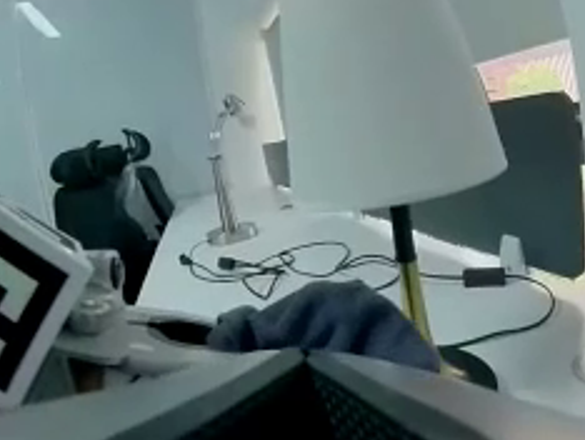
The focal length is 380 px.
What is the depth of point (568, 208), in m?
0.418
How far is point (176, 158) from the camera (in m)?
2.276
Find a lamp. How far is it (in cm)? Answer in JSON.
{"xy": [383, 78], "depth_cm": 21.2}
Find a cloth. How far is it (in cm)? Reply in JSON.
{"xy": [328, 323], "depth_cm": 17.7}
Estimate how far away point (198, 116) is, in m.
2.314
